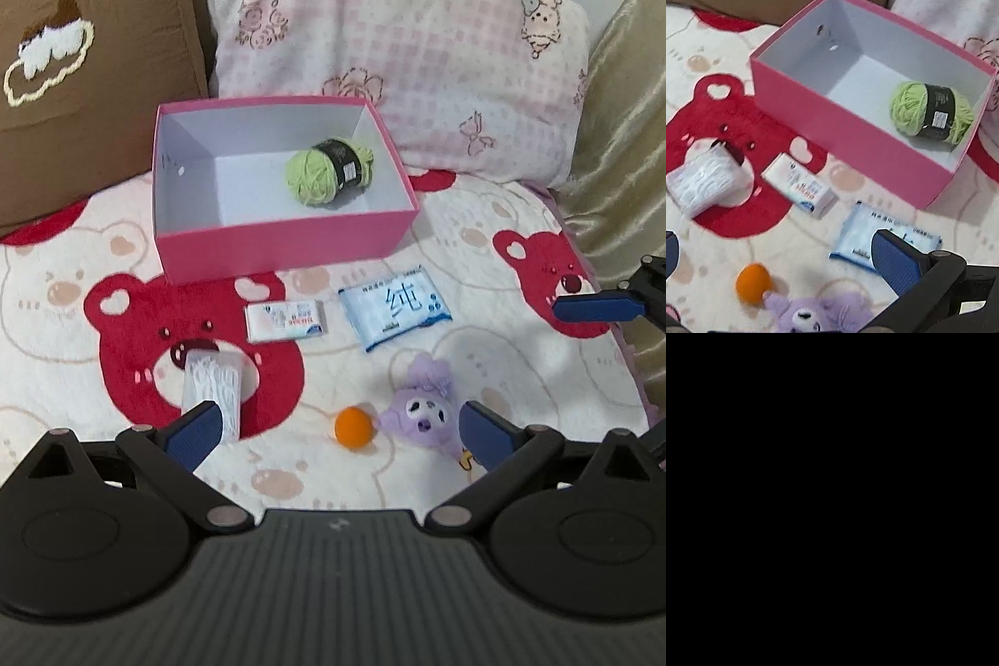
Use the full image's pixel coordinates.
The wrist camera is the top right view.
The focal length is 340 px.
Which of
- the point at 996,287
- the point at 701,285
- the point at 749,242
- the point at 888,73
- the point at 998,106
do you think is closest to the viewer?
the point at 996,287

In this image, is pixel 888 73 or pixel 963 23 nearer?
pixel 963 23

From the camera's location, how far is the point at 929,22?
49.8 cm

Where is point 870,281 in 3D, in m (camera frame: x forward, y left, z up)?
(0.398, -0.048, -0.135)

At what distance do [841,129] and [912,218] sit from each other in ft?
0.495

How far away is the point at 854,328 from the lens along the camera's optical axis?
0.336m

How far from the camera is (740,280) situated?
1.144 feet

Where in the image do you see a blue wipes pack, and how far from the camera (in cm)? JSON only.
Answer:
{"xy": [859, 235], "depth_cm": 41.3}

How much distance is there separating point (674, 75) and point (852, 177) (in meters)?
0.338

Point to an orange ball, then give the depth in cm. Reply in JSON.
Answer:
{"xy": [753, 282], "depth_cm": 34.3}

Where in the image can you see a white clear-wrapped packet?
(704, 182)

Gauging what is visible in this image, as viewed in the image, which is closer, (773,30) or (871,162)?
(871,162)

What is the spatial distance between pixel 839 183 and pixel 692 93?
270 mm

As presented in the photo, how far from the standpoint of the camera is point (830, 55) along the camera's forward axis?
0.574 metres

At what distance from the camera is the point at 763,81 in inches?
17.18

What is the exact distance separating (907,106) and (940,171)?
0.122m

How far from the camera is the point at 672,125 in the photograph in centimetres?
47.4

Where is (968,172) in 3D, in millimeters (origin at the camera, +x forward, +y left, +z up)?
(489, -203, -10)

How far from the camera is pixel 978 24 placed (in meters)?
0.452

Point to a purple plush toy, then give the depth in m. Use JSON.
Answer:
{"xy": [815, 315], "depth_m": 0.338}

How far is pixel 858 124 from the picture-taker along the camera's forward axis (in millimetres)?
391

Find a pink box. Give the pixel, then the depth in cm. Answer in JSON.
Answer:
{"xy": [824, 119], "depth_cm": 42.3}

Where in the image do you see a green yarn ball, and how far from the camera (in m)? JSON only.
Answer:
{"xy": [931, 113], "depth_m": 0.453}
